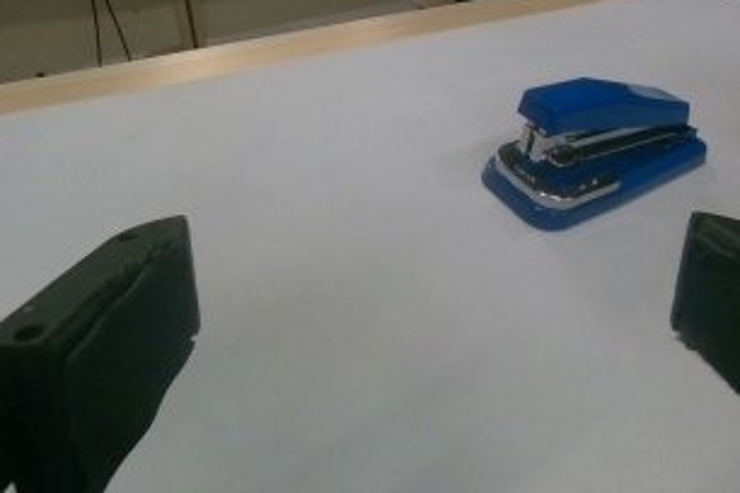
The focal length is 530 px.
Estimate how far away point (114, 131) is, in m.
0.307
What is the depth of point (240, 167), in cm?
28.6
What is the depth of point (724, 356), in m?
0.082
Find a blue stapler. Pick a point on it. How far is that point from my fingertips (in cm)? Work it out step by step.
Where the fingertips would meet: at (427, 238), depth ≈ 11.4 cm
Blue stapler: at (608, 141), depth ≈ 27.1 cm
Forward = object depth − fingertip depth = 27.1 − 11.4 = 15.7 cm
Right of the fingertips ≈ 10.7 cm
Down from the fingertips ≈ -4.0 cm
Distance = √(forward² + right² + down²) = √(15.7² + 10.7² + (-4.0)²) = 19.4 cm
